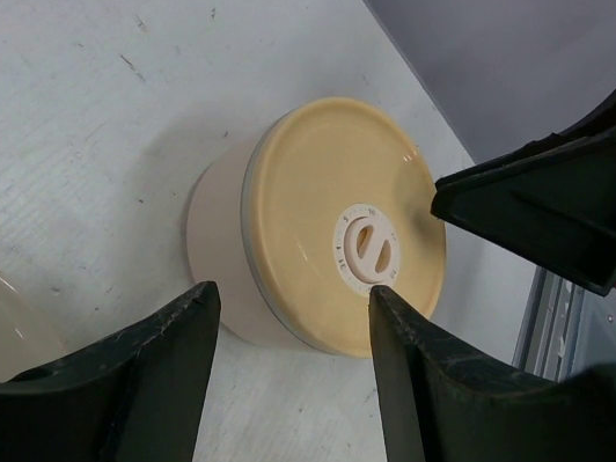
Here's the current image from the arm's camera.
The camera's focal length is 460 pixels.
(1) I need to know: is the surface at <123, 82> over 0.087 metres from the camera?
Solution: yes
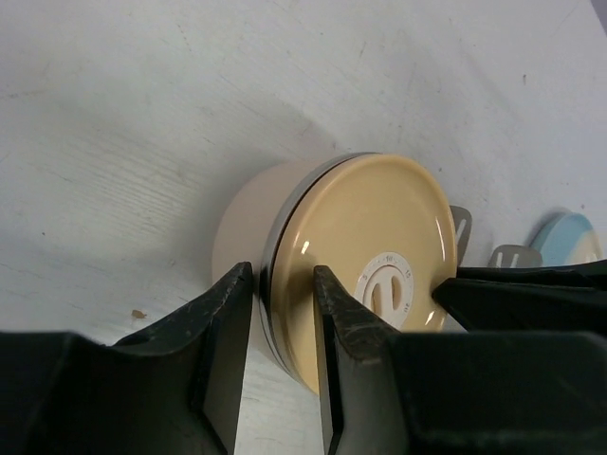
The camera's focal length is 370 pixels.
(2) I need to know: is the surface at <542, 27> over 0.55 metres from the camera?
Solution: no
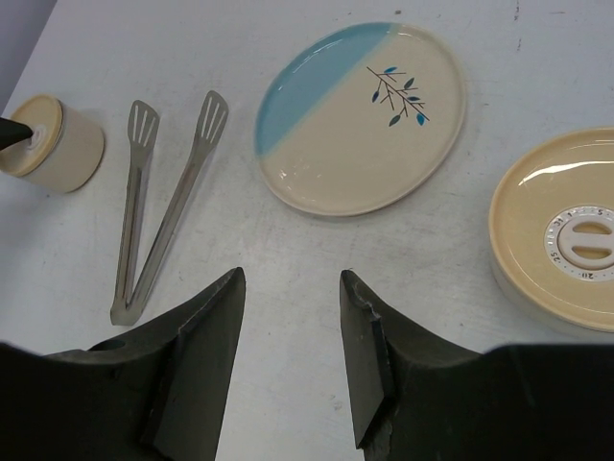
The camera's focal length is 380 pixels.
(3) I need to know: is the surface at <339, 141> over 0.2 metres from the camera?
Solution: yes
